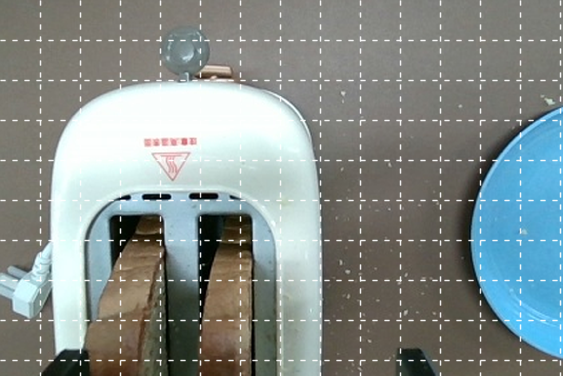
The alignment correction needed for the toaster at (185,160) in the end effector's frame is 3.1 centimeters left and 5.8 centimeters up.
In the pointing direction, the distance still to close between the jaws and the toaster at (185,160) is 7.5 centimeters.
